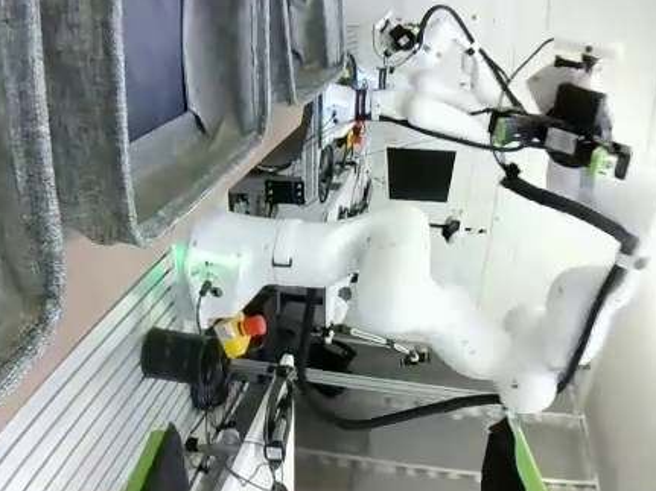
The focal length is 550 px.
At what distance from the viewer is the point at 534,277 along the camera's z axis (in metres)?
3.605

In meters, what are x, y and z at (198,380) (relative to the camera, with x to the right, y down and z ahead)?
(-0.194, 0.202, 0.792)

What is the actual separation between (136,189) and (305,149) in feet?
4.780

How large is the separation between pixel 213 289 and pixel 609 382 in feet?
10.666

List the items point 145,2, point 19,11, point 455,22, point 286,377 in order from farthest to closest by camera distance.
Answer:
point 455,22 > point 286,377 > point 145,2 > point 19,11

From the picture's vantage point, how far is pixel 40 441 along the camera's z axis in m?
0.535

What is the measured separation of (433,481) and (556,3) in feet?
9.620

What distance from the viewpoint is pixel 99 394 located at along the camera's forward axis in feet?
2.154

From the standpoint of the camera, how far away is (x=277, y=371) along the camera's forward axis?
3.880 ft

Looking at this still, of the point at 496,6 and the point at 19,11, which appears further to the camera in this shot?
the point at 496,6

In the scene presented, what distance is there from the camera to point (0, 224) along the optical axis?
226 mm

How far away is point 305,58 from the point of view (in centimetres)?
85.9

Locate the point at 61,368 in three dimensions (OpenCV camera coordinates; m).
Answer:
(-0.311, 0.140, 0.580)

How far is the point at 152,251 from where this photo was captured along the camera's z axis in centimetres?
50.2

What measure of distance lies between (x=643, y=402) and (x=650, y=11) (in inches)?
93.03

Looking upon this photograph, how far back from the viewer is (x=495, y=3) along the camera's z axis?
3000 mm

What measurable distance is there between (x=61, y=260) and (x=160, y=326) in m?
0.630

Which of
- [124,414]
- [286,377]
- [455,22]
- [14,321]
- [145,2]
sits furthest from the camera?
[455,22]

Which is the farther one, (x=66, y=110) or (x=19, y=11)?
(x=66, y=110)

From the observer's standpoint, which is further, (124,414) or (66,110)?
(124,414)

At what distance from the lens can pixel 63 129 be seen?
28.5cm

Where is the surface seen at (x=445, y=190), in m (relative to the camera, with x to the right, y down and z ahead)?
(0.622, -0.296, 2.877)

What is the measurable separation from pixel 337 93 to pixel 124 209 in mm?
1710
